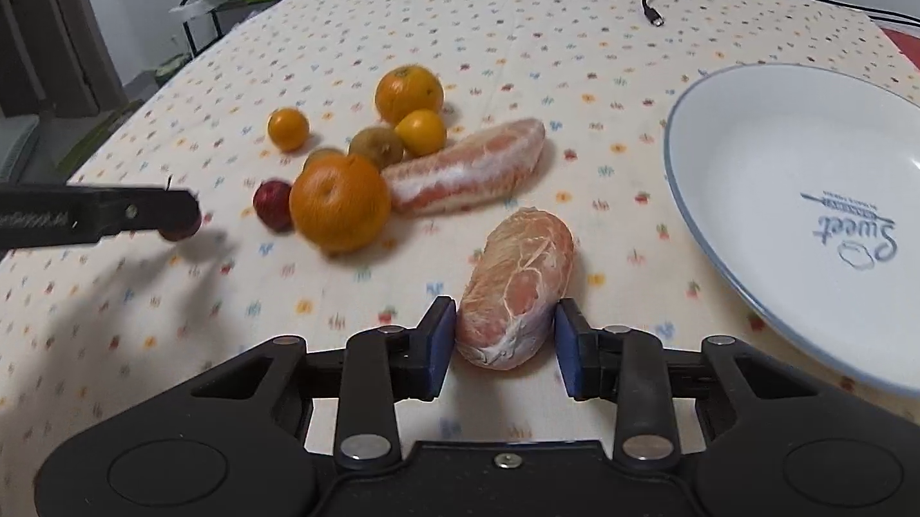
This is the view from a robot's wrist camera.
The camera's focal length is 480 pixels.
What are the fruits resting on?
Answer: They are on a table covered with a pale cloth with a small colourful pattern.
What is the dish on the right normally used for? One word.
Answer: Serving
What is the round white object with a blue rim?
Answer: A white plate or shallow bowl
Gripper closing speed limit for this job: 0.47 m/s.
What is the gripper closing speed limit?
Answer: The gripper closing speed limit is 0.47 m/s.
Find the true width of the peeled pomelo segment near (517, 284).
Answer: 2.7 centimetres wide.
